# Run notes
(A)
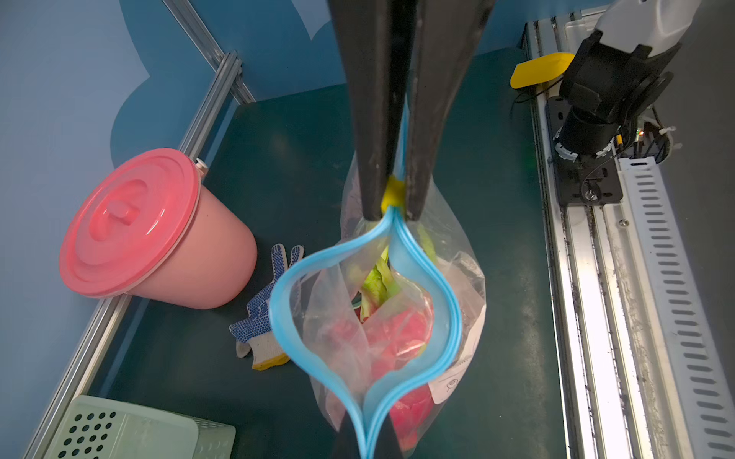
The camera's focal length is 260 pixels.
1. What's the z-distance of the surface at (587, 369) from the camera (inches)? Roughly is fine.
11
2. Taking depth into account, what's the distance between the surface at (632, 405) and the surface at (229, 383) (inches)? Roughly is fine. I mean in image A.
20
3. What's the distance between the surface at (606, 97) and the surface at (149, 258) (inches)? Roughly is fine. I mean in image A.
21
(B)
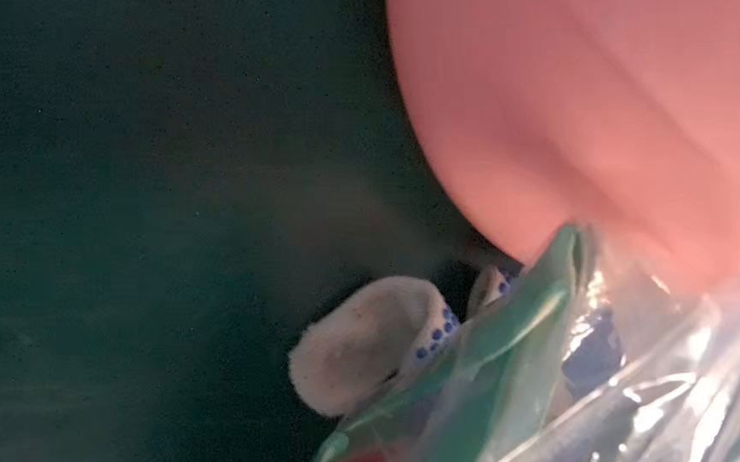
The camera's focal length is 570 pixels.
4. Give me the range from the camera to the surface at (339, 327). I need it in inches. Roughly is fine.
7
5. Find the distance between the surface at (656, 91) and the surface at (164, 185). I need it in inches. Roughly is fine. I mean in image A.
22
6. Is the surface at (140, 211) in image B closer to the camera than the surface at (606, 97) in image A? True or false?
True
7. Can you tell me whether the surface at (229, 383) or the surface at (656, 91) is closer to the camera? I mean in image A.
surface at (656, 91)
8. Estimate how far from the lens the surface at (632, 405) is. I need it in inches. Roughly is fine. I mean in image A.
11
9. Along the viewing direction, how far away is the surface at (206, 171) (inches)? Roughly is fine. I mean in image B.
6
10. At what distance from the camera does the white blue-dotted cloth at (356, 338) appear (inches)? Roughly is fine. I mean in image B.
7
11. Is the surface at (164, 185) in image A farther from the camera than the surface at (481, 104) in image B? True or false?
True
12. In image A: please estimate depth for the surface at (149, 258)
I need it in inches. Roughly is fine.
12
